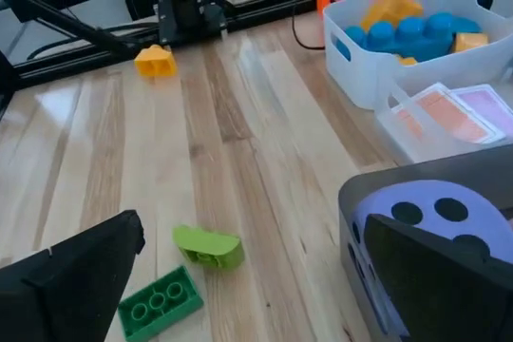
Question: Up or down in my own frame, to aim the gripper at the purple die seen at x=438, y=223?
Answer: down

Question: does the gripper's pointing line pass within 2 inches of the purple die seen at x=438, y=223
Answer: nope

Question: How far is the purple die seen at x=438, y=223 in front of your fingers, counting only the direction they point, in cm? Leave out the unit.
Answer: 6.7

